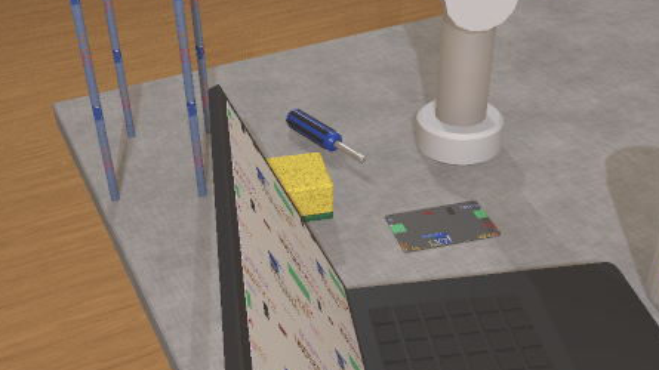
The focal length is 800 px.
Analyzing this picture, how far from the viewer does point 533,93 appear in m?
0.890

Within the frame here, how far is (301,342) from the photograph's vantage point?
399 mm

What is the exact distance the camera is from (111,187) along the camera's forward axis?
71.9 centimetres

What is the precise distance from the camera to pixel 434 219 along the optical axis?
2.286ft

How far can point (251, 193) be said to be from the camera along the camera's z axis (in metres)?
0.444

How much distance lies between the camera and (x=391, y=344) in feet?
1.825

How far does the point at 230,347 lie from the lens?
31.1cm
